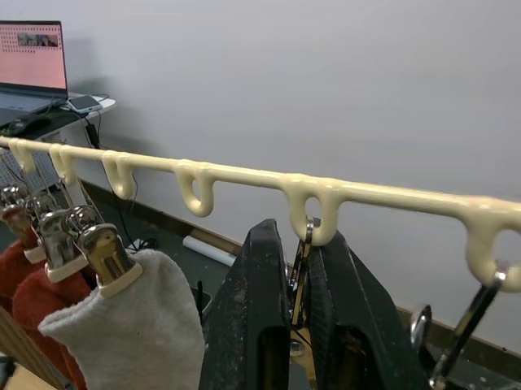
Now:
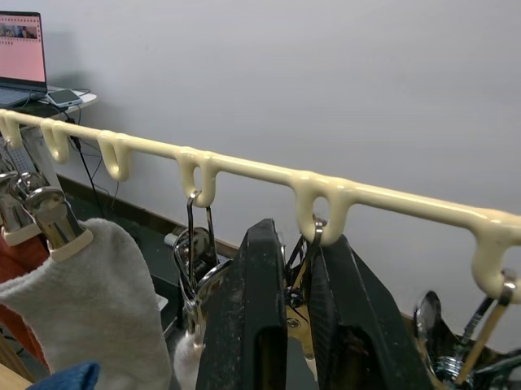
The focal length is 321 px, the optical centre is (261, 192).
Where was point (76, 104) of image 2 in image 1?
[96, 110]
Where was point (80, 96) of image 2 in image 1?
[100, 101]
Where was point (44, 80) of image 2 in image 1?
[65, 86]
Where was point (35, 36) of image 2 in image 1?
[56, 45]
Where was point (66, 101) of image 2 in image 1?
[86, 107]
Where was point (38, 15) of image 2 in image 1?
[59, 23]
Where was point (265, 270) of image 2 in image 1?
on the gripper
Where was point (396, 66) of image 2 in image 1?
[420, 64]
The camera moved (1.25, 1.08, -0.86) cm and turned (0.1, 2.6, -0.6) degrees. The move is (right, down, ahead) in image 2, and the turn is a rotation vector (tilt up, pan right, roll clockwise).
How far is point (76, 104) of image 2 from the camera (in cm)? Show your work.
In image 1: (96, 110)
Lens distortion: small
Corrected for the turn = (96, 110) rotated by (-0.1, -2.6, 0.6) degrees = (78, 107)
Disparity in y = 107 - 104 = 3 px, too small to triangulate
Estimated depth: about 95.9 cm
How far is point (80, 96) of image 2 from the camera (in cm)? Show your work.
In image 1: (100, 101)
Lens distortion: small
Corrected for the turn = (100, 101) rotated by (-0.1, -2.6, 0.6) degrees = (82, 98)
Disparity in x = 82 - 80 = 2 px, too small to triangulate
Estimated depth: about 104.2 cm
